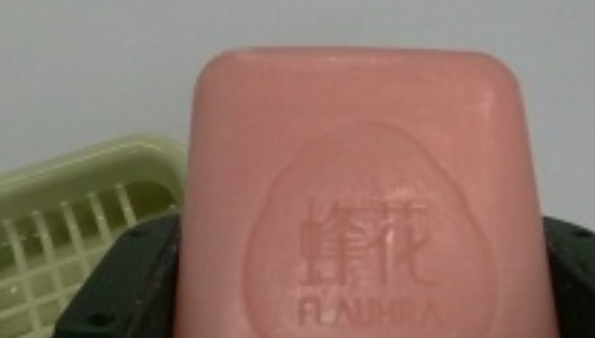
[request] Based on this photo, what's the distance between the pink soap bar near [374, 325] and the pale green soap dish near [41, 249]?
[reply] 0.142 metres.
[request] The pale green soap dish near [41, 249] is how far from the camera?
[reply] 0.187 metres.
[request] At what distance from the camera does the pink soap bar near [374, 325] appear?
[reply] 0.075 metres.
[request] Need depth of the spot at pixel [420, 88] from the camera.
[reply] 0.090 metres.
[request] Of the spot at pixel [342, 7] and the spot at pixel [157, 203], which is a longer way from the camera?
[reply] The spot at pixel [342, 7].
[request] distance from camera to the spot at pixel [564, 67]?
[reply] 0.266 metres.
